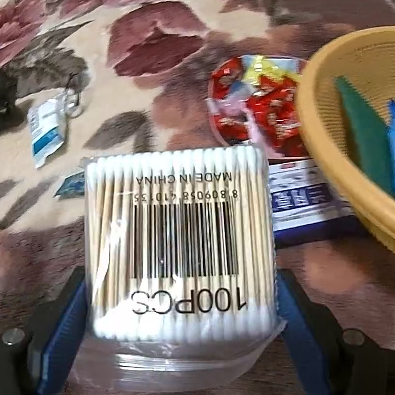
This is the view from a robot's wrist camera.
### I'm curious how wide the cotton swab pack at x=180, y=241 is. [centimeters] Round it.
My estimate is 6 centimeters.

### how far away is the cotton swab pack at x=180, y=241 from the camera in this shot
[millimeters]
The cotton swab pack at x=180, y=241 sits about 103 millimeters away.

